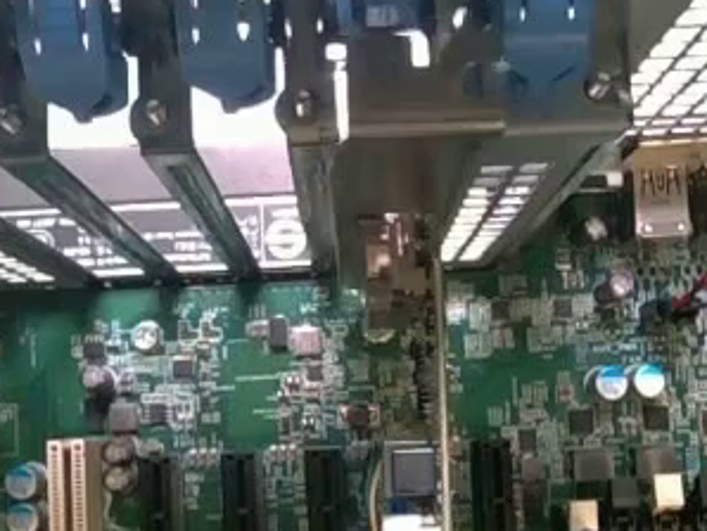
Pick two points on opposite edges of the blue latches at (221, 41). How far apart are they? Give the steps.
Real size ≈ 1.1 cm
Edges: (186, 41), (271, 41)
Size in the image = 271 - 186 = 85 px
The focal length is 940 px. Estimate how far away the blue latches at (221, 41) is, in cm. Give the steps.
Depth = focal length * real size / size in the image = 940 * 1.1 / 85 = 12.2 cm
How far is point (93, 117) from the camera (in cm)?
12.6
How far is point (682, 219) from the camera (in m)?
0.221
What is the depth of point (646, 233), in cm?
22.2
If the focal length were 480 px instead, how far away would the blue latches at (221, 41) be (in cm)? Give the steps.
Depth = focal length * real size / size in the image = 480 * 1.1 / 85 = 6.2 cm
